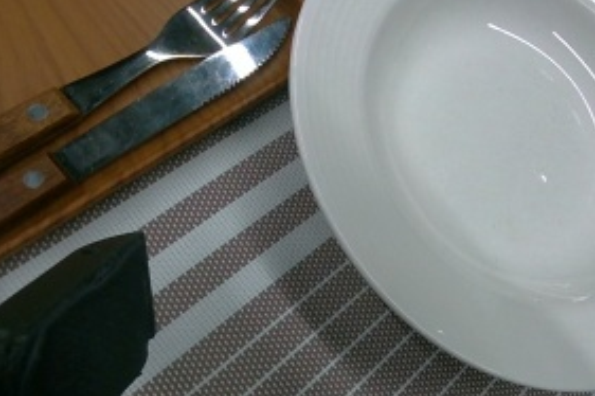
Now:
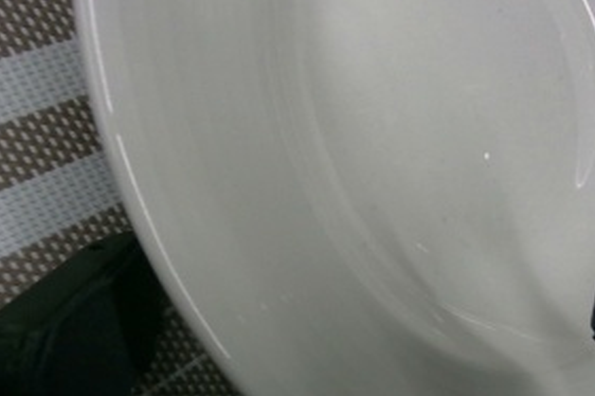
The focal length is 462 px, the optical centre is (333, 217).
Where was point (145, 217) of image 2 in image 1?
[350, 244]
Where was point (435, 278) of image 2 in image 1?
[495, 261]
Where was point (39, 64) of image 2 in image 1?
[267, 189]
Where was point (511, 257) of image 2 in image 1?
[545, 241]
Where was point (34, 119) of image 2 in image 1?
[270, 216]
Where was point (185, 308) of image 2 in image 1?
[374, 280]
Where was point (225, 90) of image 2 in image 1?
[365, 182]
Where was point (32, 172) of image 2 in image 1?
[275, 241]
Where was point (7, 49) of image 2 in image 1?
[253, 185]
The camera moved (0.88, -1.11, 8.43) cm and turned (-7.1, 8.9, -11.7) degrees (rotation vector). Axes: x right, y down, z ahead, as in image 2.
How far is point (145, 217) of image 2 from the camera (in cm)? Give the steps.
Same point in image 1: (350, 244)
Lens distortion: small
With the camera's turn undone = (350, 244) rotated by (7.1, -8.9, 11.7) degrees = (278, 182)
Parallax in x = 278 - 145 = 133 px
Pixels from centre = 278 - 333 = -55 px
Depth = (focal length * move right - pixels from centre * move ahead) / parallax = (462 * 0.88 - (-55) * 8.43) / 133 = (406.56 - (-463.65)) / 133 = 870.21 / 133 = 6.5 cm
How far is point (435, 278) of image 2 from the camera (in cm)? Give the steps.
Same point in image 1: (495, 261)
Lens distortion: small
With the camera's turn undone = (495, 261) rotated by (7.1, -8.9, 11.7) degrees = (412, 227)
Parallax in y = 227 - 278 = -51 px
Pixels from centre = 227 - 217 = 10 px
Depth = (focal length * move down - pixels from centre * move ahead) / parallax = (462 * (-1.11) - 10 * 8.43) / (-51) = (-512.82 - 84.3) / (-51) = -597.12 / (-51) = 11.7 cm
